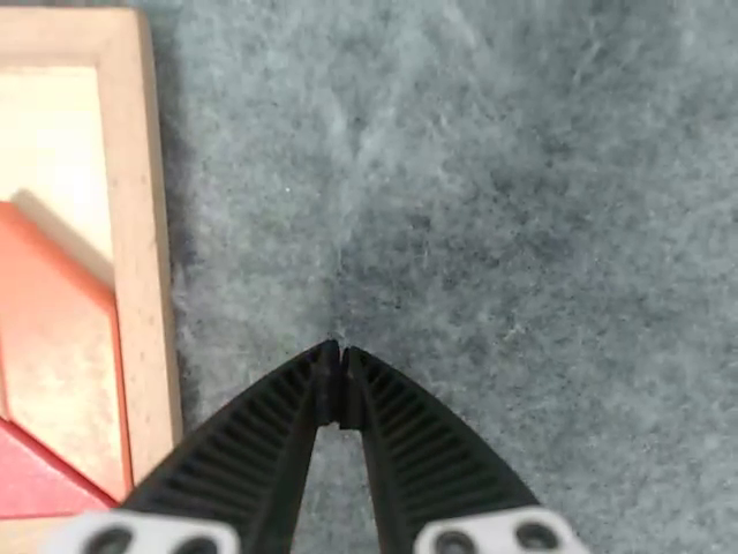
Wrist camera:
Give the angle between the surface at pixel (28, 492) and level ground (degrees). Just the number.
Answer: 3
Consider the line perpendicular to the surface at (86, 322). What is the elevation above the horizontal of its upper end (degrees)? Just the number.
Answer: 89
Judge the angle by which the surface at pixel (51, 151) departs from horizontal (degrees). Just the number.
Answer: 4
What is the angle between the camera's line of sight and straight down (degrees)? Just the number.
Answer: 9
